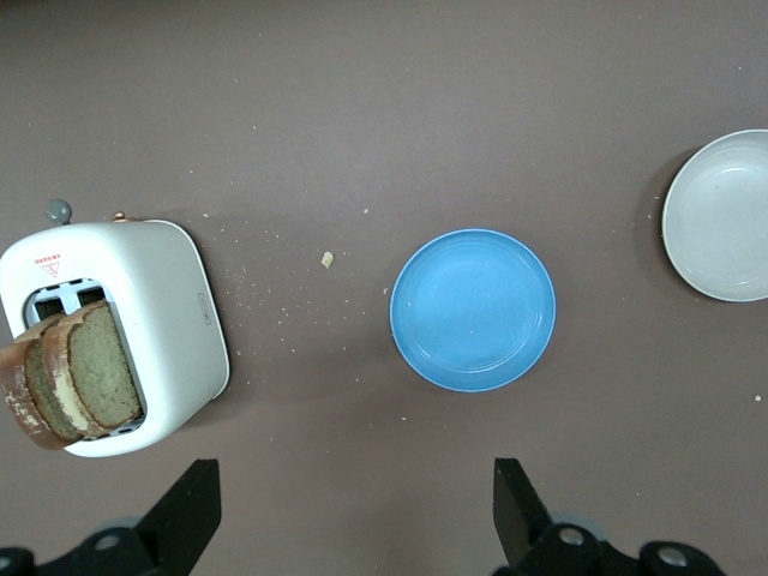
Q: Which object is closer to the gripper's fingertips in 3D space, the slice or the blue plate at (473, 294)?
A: slice
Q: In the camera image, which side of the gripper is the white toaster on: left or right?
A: left
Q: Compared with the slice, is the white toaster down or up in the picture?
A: up
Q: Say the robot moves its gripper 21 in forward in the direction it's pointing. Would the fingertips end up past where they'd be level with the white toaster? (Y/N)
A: Y
